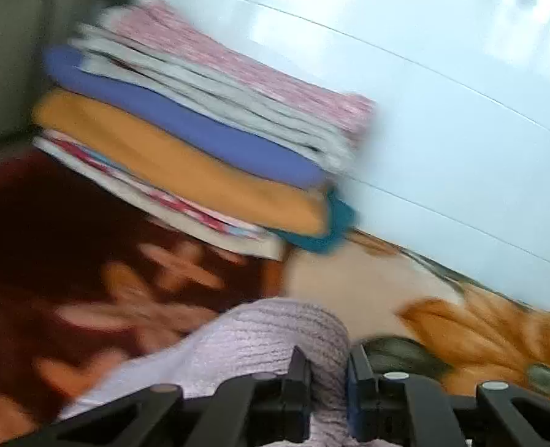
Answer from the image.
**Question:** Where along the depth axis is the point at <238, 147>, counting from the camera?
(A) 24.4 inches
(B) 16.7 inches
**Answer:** (A)

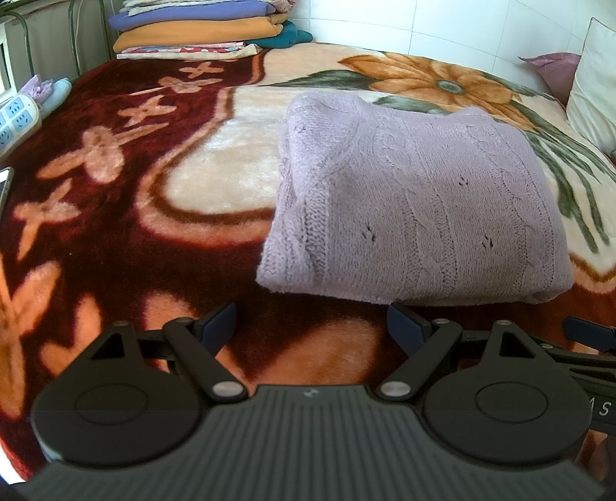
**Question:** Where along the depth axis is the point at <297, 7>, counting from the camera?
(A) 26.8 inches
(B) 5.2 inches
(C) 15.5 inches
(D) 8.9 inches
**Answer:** (A)

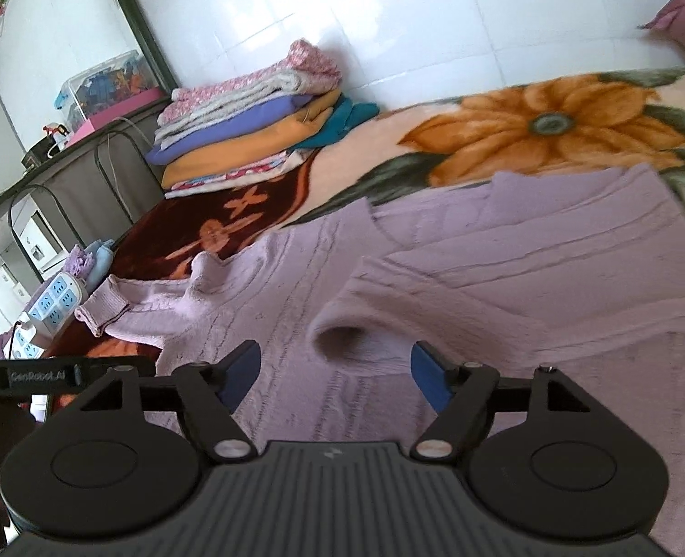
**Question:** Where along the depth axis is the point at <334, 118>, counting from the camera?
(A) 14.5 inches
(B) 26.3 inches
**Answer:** (B)

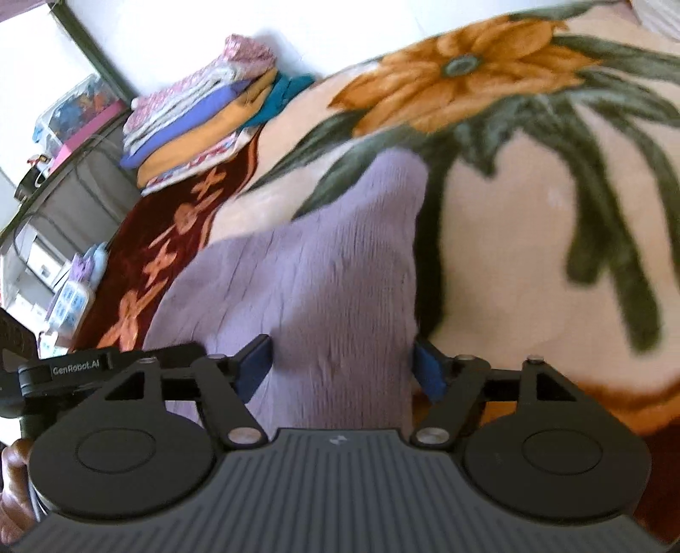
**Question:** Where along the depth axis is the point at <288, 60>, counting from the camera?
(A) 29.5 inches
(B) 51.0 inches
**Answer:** (A)

